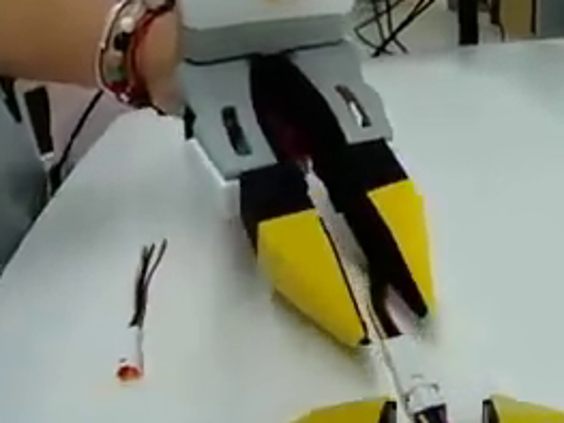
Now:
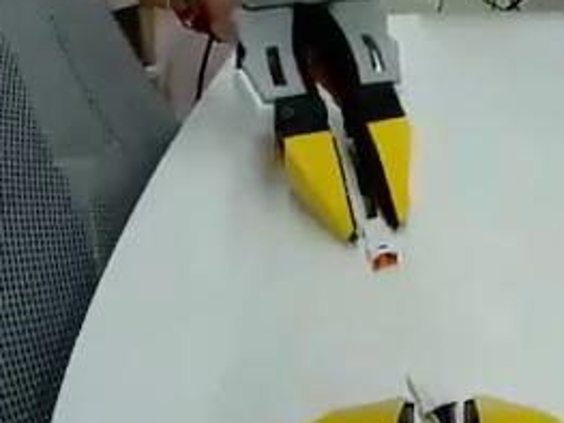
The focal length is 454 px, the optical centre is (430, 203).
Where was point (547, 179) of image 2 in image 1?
hidden
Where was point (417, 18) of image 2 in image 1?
hidden
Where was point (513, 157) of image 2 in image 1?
hidden
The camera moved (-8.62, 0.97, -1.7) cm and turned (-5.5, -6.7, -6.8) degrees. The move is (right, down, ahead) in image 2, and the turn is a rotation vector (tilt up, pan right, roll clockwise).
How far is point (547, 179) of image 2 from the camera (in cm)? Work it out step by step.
Same point in image 1: hidden, so can't triangulate
Depth: about 23.2 cm
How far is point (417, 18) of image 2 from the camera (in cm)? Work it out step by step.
Same point in image 1: hidden, so can't triangulate
Depth: about 55.3 cm
